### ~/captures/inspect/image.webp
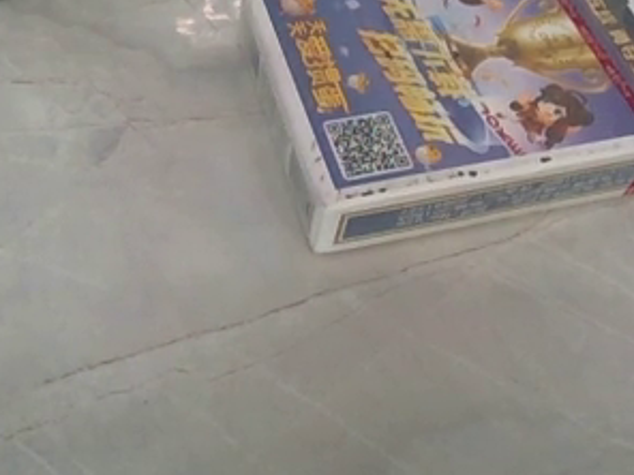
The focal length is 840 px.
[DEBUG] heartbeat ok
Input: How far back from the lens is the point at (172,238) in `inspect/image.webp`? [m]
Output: The point at (172,238) in `inspect/image.webp` lies at roughly 0.164 metres from the camera.
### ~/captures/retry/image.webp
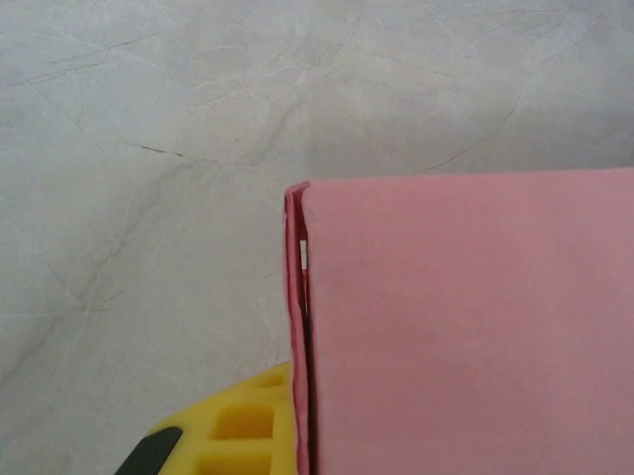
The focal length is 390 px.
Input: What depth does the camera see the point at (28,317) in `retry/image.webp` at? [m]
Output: The estimated depth of the point at (28,317) in `retry/image.webp` from the camera is 0.138 metres.
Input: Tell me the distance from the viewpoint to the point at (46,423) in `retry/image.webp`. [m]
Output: The z-distance from the camera to the point at (46,423) in `retry/image.webp` is 0.129 metres.
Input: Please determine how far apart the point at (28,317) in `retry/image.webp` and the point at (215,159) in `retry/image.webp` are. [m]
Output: The vector from the point at (28,317) in `retry/image.webp` to the point at (215,159) in `retry/image.webp` has a length of 0.091 metres.
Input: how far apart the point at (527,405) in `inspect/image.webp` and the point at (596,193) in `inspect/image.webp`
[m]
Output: As the crow flies, the point at (527,405) in `inspect/image.webp` to the point at (596,193) in `inspect/image.webp` is 0.049 metres.
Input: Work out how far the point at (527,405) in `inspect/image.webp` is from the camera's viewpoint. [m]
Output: Looking through the camera, the point at (527,405) in `inspect/image.webp` is about 0.159 metres away.
